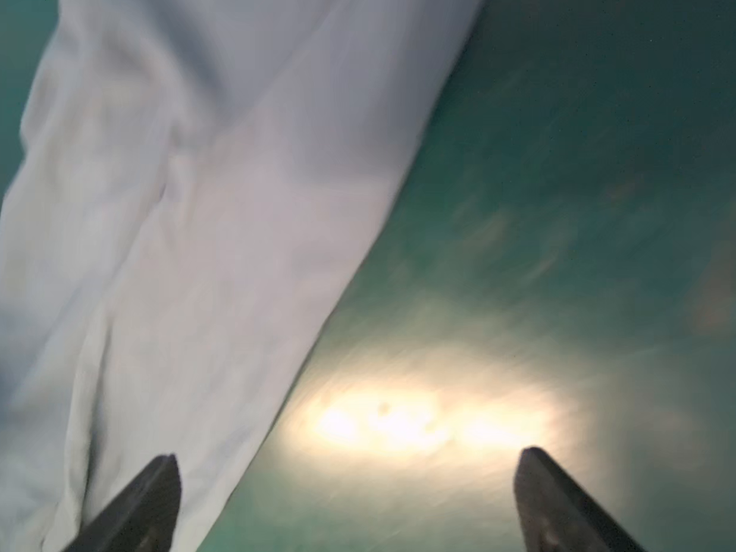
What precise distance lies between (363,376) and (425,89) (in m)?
0.12

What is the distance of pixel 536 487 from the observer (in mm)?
92

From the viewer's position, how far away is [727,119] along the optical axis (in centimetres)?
14.0

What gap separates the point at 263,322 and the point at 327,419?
2.24 inches

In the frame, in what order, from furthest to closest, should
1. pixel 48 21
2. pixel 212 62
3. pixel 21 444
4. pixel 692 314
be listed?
pixel 21 444 → pixel 48 21 → pixel 212 62 → pixel 692 314

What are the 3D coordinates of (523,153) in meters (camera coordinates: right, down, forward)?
(0.058, -0.044, 0.157)

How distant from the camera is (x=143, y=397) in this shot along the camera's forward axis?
24.3cm

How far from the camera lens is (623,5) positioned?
0.456ft

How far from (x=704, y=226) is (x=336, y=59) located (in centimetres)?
14.7

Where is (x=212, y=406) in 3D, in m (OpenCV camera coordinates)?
(-0.090, 0.070, 0.228)

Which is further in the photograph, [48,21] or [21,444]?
[21,444]

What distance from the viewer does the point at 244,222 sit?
19.1 cm

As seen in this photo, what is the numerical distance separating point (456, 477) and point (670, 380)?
0.308 ft

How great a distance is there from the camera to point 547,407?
0.579 ft

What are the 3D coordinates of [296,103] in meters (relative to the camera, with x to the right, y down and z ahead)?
(-0.032, -0.071, 0.171)

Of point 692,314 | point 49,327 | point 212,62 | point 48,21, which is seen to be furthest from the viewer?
point 49,327

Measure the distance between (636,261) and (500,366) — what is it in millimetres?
62

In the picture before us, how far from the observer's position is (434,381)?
187mm

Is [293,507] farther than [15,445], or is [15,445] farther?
[15,445]

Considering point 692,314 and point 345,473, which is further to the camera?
point 345,473

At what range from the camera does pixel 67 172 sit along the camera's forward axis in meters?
0.22

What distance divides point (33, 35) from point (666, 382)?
34.9cm

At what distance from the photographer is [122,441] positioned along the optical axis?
25.8cm
